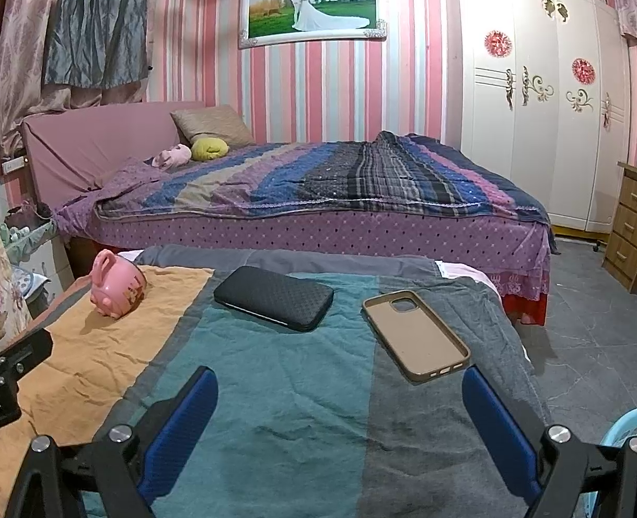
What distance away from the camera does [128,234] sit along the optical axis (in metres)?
1.117

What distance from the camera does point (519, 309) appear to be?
92.8cm

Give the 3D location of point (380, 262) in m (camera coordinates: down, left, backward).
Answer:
(0.005, -0.097, -0.499)

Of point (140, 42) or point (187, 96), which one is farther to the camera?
point (187, 96)

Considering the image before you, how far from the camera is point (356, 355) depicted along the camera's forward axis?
32.7 cm

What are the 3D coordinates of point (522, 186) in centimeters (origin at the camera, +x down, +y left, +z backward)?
(-55.8, -149.1, -198.8)

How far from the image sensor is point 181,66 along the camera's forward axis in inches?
94.33

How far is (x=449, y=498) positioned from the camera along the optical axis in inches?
6.66

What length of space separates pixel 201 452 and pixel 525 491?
0.823 feet

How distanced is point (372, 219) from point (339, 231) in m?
0.103

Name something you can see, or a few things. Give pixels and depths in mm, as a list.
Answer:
- black case [275, 297]: 412 mm
- tan phone case [416, 334]: 346 mm
- bed [311, 193]: 998 mm
- white wardrobe [536, 89]: 1681 mm

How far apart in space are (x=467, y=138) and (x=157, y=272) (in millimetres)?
2148

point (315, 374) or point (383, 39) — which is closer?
point (315, 374)

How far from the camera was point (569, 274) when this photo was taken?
149.7 centimetres

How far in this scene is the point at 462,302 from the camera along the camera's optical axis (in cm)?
38.7

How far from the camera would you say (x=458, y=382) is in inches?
10.65

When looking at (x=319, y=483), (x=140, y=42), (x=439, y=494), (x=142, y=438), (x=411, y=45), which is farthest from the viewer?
(x=411, y=45)

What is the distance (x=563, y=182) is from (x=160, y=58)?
3372 mm
